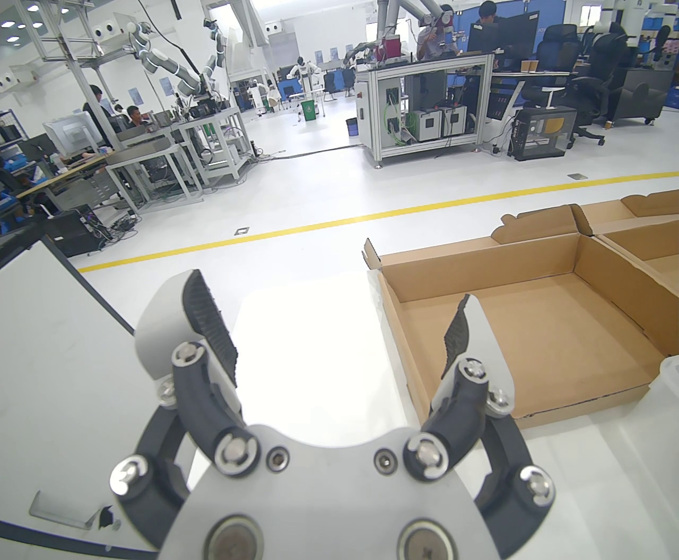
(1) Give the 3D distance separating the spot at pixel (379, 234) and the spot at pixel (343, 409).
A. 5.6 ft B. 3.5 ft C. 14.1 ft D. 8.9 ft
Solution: A. 5.6 ft
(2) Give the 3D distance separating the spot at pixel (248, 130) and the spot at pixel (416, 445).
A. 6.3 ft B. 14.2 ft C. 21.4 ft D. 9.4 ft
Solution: C. 21.4 ft
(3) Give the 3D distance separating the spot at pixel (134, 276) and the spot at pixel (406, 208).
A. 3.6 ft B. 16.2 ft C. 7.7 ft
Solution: C. 7.7 ft
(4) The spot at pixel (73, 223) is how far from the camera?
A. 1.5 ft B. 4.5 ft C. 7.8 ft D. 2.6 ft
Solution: C. 7.8 ft
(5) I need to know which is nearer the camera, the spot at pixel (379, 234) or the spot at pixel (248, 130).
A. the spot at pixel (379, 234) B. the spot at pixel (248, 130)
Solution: A. the spot at pixel (379, 234)
